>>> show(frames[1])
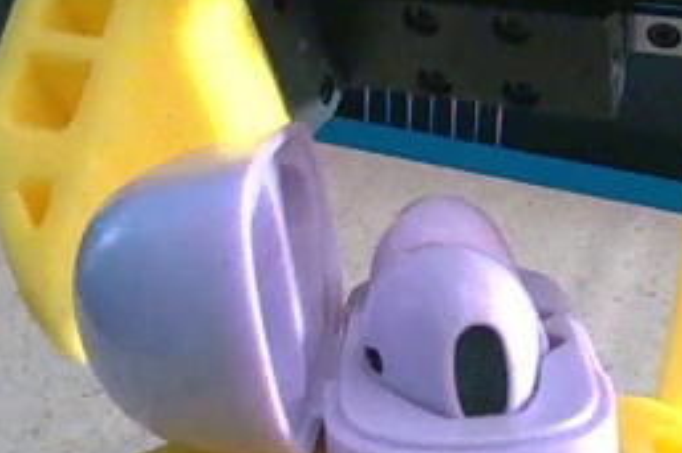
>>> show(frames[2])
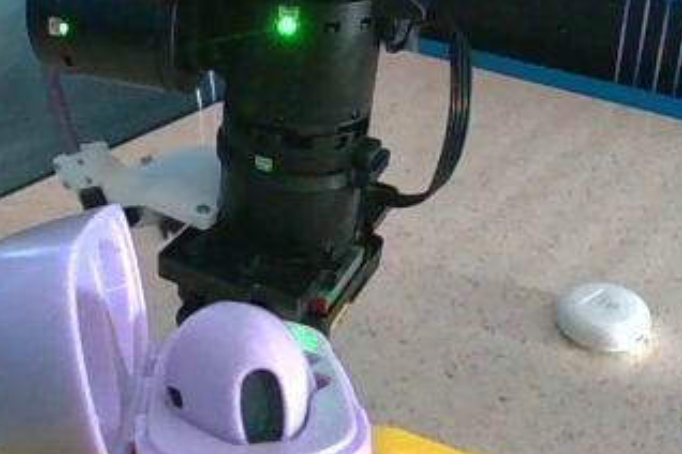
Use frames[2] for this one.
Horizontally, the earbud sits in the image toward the left.
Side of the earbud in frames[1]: right.
